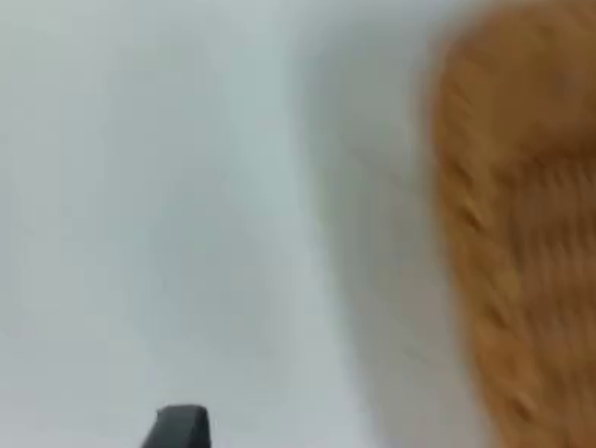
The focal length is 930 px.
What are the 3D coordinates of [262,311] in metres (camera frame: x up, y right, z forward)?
(-0.029, -0.012, 0.312)

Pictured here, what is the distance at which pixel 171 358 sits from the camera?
0.304m

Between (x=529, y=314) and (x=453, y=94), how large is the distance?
9.1 centimetres

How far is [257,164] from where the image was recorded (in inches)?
12.57

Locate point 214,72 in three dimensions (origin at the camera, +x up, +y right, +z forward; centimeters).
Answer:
(5.2, -2.9, 32.2)

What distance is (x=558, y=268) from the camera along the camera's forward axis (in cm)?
32.7

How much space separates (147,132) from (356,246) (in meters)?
0.081

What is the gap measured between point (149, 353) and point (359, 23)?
0.450 ft

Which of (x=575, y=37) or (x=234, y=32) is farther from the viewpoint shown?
(x=234, y=32)

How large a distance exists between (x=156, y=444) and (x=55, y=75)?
8.08 inches

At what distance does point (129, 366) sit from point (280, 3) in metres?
0.136

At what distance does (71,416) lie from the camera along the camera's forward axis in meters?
0.296

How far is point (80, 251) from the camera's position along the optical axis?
30.4 cm

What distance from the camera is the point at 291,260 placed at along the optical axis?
1.037ft

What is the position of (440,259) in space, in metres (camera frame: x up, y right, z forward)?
(-0.012, 0.049, 0.325)

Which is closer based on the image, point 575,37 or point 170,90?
point 575,37

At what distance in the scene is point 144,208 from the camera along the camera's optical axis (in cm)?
31.1

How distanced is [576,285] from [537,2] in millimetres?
102

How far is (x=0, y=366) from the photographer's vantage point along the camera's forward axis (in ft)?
0.966

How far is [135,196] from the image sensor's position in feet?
1.019
